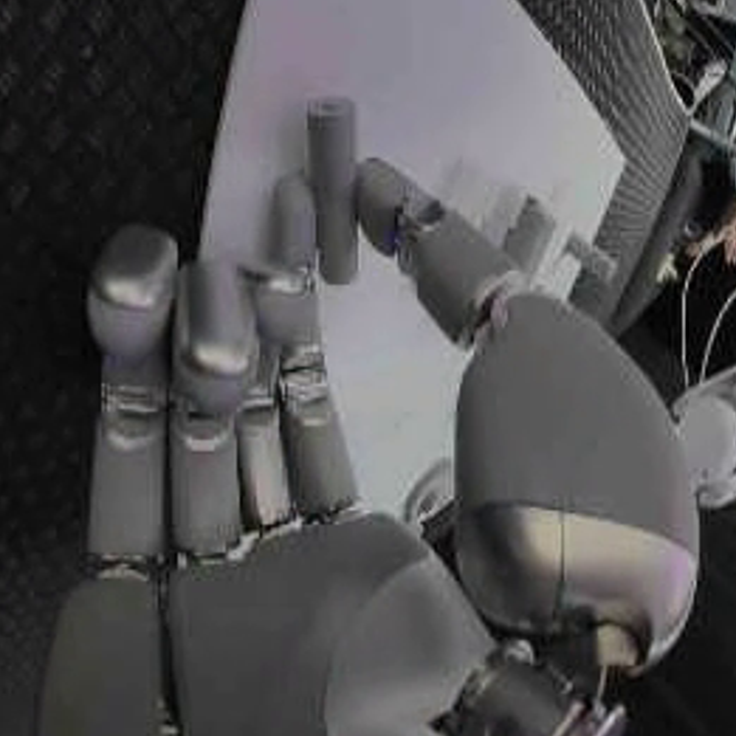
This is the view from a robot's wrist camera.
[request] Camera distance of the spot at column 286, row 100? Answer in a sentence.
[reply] The spot at column 286, row 100 sits about 4.0 inches away.
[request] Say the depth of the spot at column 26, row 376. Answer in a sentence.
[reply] It's roughly 3.7 inches from the lens.
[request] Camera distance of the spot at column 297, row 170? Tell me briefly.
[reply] Somewhere near 4.6 inches.
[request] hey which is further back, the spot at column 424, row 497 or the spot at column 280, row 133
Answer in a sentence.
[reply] I think the spot at column 424, row 497.
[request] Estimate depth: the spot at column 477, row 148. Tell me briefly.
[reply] Somewhere near 6.4 inches.
